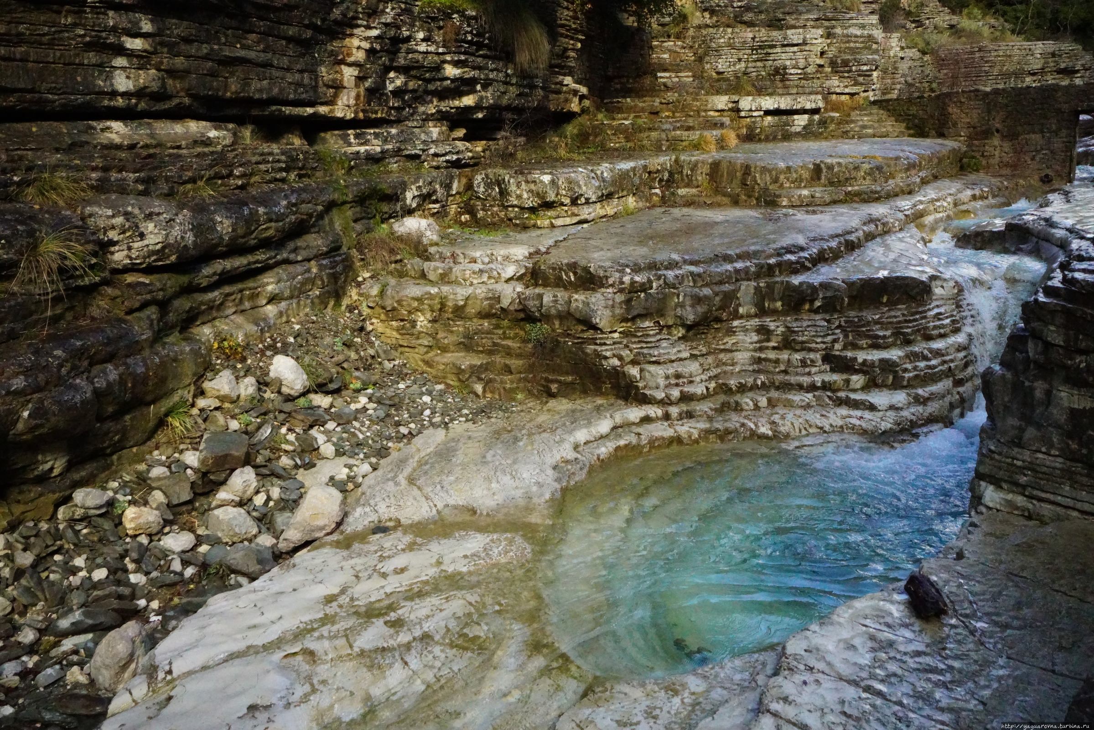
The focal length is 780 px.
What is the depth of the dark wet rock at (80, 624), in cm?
392.2
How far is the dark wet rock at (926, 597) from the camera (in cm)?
313.9
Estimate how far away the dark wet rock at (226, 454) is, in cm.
497.7
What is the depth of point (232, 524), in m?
4.672
